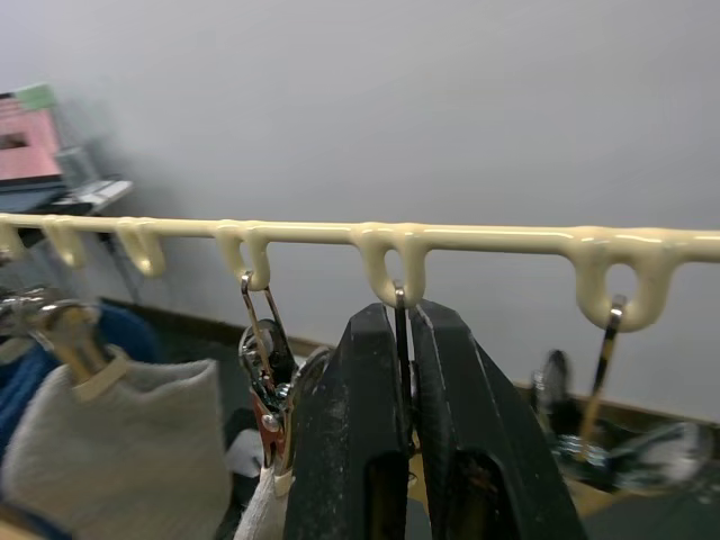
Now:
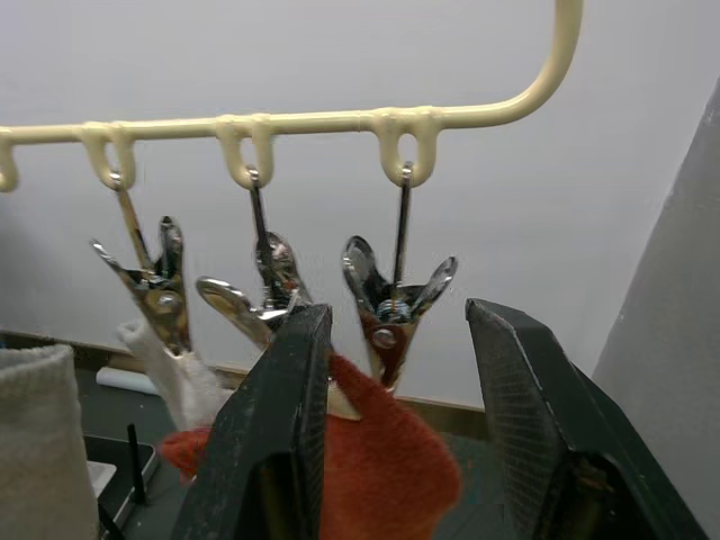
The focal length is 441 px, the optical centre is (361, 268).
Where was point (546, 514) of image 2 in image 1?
on the gripper
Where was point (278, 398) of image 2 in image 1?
on the gripper
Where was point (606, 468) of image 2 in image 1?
on the gripper
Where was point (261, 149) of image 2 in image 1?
moved
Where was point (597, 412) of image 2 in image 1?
on the gripper
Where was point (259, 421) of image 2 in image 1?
on the gripper
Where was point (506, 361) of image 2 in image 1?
on the gripper
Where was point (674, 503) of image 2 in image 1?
on the gripper
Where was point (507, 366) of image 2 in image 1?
on the gripper
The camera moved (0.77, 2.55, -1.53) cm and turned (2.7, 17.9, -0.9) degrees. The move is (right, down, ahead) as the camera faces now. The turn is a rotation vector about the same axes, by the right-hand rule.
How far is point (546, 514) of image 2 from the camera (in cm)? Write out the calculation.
In image 1: it moves with the camera, so can't triangulate
Estimated depth: about 6.7 cm
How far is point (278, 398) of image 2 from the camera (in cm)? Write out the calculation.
In image 1: it moves with the camera, so can't triangulate
Estimated depth: about 6.9 cm
